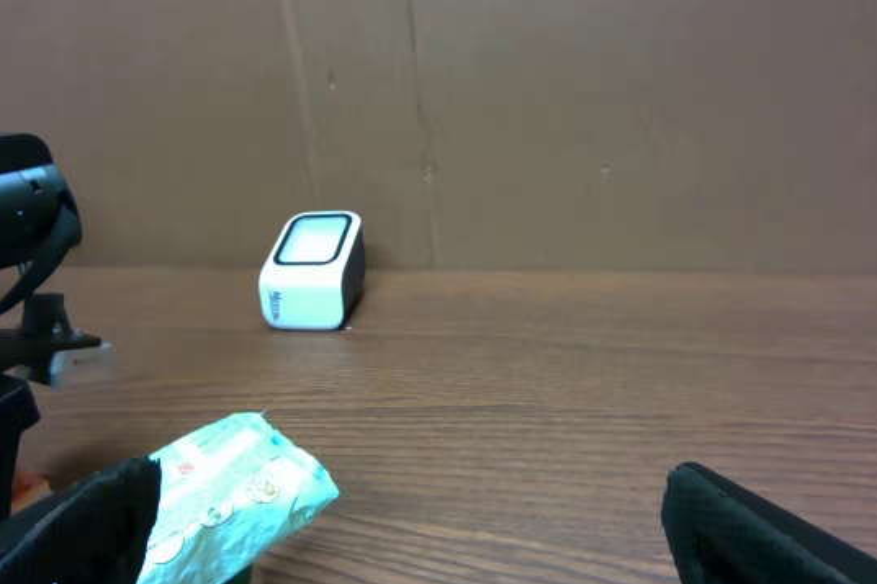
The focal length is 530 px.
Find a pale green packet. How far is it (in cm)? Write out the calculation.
Pixel: (247, 488)
Edge pixels: (171, 444), (253, 558)
Apparent span = √((253 - 171)² + (558 - 444)²) = 140 px
Real span ≈ 6.1 cm
Depth = focal length · real span / apparent span = 530 · 6.1 / 140 = 23.1 cm
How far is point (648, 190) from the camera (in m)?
0.55
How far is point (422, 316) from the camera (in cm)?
54.4
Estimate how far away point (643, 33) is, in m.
0.49
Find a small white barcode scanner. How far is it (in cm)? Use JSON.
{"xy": [313, 272], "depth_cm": 52.2}
